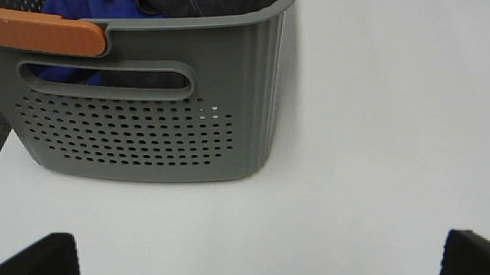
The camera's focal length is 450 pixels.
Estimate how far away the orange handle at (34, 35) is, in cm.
29.6
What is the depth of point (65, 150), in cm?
39.2
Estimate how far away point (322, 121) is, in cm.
48.5
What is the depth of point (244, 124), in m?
0.365
